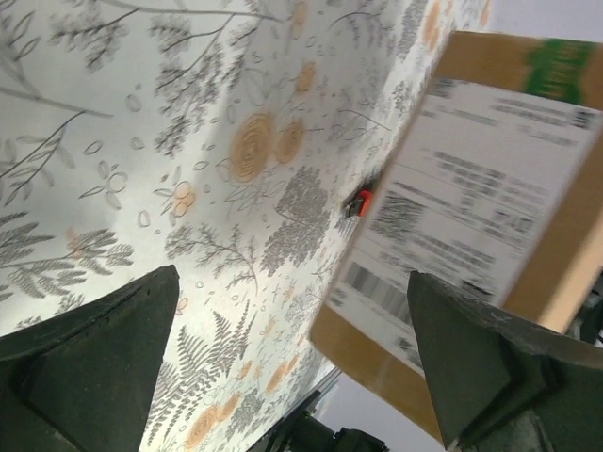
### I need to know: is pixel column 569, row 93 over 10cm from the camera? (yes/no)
yes

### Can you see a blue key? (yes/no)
no

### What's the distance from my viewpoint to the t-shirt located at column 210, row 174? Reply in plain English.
I'd need a view that shows the t-shirt, and this one doesn't.

